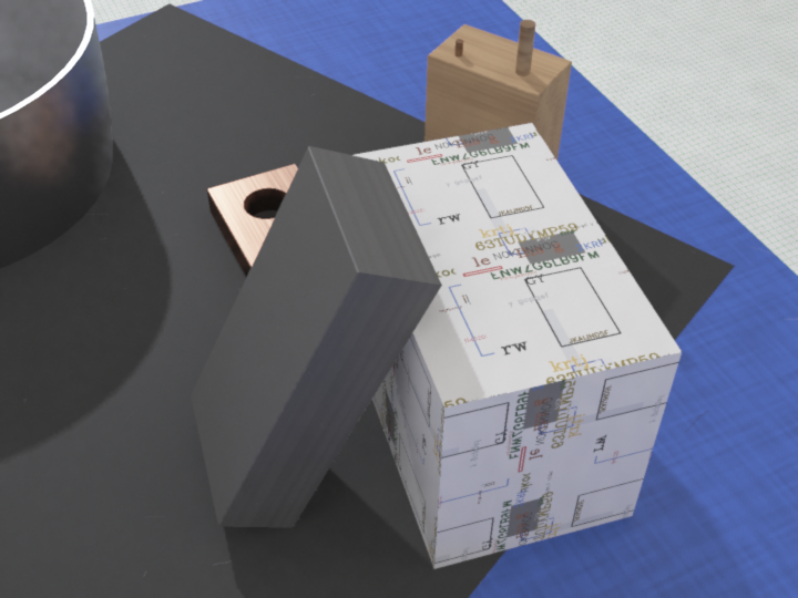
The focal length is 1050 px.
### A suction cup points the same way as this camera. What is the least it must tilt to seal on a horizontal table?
44°.

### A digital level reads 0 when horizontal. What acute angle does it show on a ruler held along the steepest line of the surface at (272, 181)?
0°.

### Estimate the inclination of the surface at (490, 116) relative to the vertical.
0°.

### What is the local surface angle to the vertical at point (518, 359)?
90°.

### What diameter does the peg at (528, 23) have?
0.8cm.

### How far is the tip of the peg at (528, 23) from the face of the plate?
2.7cm.

